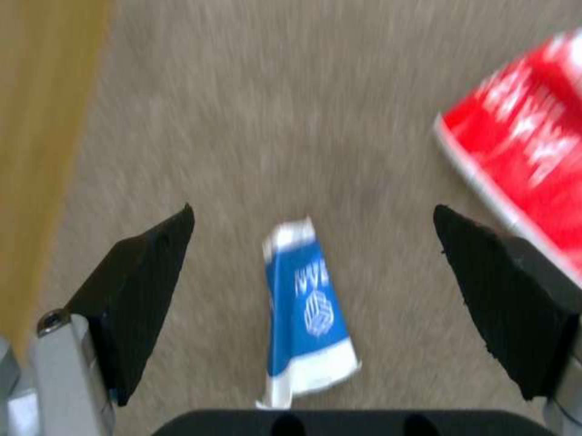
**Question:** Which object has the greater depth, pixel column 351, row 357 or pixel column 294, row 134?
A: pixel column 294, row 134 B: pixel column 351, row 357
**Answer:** A

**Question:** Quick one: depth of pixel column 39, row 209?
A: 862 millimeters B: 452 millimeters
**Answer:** B

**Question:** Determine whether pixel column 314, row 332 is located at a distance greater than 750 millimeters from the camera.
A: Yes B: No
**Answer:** B

